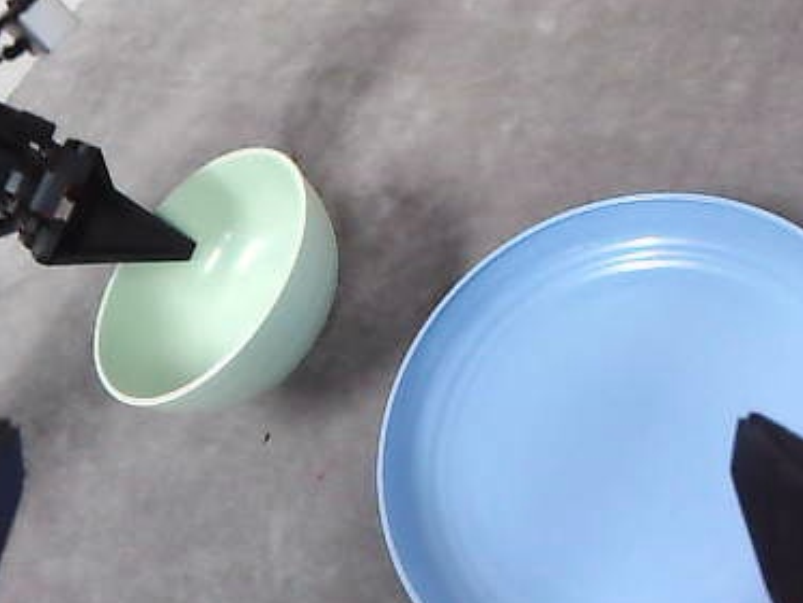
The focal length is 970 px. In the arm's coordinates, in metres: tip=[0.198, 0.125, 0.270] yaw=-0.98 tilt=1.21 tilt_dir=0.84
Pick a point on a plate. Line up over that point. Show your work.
Plate: at (651, 444)
Going straight down, the gripper lands: below the image
Offset right in the image ≈ -0.030 m
Offset up in the image ≈ 0.128 m
Image right, in the arm's axes = (cos(yaw), sin(yaw)) = (cos(-0.98), sin(-0.98)) = (0.557, -0.830)
Image up, in the arm's axes = (-sin(yaw), cos(yaw)) = (0.830, 0.557)
Move = offset right × image right + offset up × image up = -0.030 × (0.557, -0.830) + 0.128 × (0.830, 0.557) = (0.090, 0.096) m
New position = tip + move = (0.198, 0.125) + (0.090, 0.096) = (0.288, 0.221) m
Length of the move = √(0.090² + 0.096²) = 0.132 m
Lined up already (within 0.02 m)? 0.132 ≥ 0.02, so no
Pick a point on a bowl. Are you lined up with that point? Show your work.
Bowl: at (220, 285)
Going straight down, the gripper lands: below the image
Offset right in the image ≈ -0.226 m
Offset up in the image ≈ 0.267 m
Image right, in the arm's axes = (cos(yaw), sin(yaw)) = (cos(-0.98), sin(-0.98)) = (0.557, -0.830)
Image up, in the arm's axes = (-sin(yaw), cos(yaw)) = (0.830, 0.557)
Move = offset right × image right + offset up × image up = -0.226 × (0.557, -0.830) + 0.267 × (0.830, 0.557) = (0.096, 0.336) m
New position = tip + move = (0.198, 0.125) + (0.096, 0.336) = (0.294, 0.461) m
Length of the move = √(0.096² + 0.336²) = 0.349 m
Lined up (within 0.02 m)? 0.349 ≥ 0.02, so no
